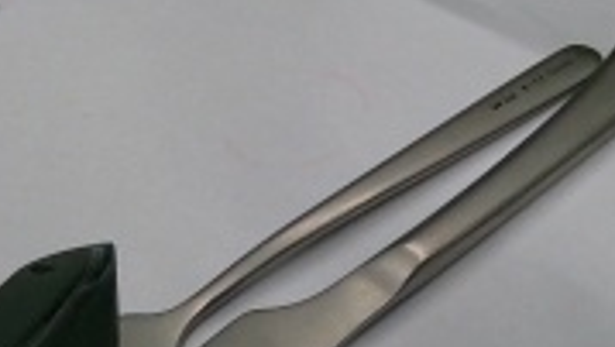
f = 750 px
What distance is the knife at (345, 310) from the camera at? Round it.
Roughly 6 in
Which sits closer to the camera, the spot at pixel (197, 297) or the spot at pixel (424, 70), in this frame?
The spot at pixel (197, 297)
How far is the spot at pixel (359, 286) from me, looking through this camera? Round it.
Roughly 6 in
